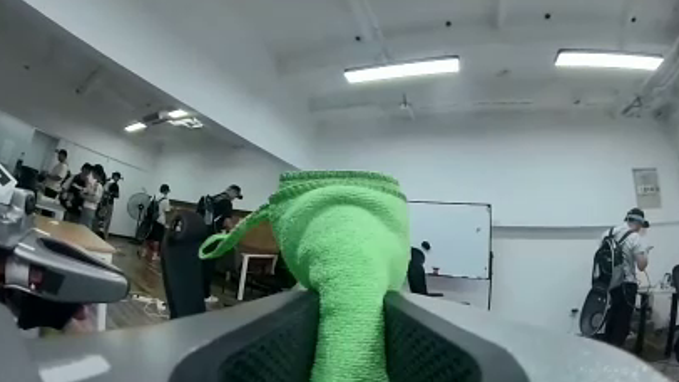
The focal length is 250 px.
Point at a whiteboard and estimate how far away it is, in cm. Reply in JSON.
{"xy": [455, 230], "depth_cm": 286.4}
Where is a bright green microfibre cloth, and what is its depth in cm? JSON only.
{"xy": [340, 227], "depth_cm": 10.5}
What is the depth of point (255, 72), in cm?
294.7
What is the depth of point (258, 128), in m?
3.035
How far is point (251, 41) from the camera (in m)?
2.823
